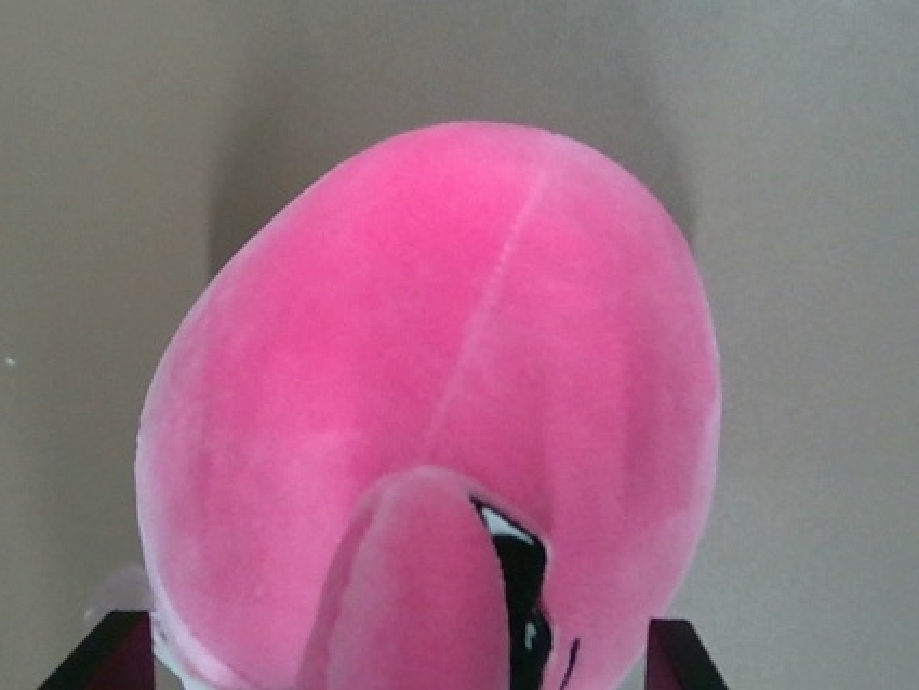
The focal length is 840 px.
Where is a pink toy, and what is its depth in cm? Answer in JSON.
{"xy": [530, 442], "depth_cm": 16.1}
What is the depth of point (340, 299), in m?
0.177
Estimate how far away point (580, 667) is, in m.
0.180
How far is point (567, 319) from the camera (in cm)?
17.6
